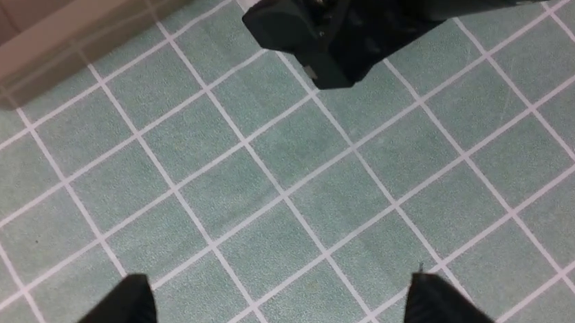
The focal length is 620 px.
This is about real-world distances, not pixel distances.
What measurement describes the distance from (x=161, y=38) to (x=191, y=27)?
0.76 inches

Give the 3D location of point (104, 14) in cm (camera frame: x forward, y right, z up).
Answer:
(27.7, -8.2, 6.6)

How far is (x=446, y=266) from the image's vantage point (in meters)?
0.336

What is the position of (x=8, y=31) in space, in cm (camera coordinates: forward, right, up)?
(36.8, -16.7, 7.8)

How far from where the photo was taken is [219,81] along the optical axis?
0.363 meters

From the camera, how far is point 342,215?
0.343 metres

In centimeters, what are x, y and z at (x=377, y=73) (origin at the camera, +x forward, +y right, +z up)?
(36.5, 5.2, 5.2)

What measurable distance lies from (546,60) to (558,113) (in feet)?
0.107

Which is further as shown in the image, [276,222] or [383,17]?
[276,222]

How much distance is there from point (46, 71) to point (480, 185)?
24.3 centimetres

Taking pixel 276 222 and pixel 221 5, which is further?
pixel 221 5

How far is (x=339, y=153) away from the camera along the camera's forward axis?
35.2cm

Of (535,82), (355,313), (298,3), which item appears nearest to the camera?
(298,3)

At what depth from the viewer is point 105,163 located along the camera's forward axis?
35.1 cm

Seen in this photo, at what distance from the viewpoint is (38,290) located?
0.333m

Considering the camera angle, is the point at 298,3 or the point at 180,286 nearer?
the point at 298,3

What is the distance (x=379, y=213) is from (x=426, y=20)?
117 mm

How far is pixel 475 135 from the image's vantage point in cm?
35.5

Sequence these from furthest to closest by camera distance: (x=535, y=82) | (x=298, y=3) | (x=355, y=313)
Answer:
(x=535, y=82) > (x=355, y=313) > (x=298, y=3)

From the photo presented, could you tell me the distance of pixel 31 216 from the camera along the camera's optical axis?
34.3 cm

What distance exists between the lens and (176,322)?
328mm

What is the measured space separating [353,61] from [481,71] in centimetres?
14.6

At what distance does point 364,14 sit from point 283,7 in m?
0.042
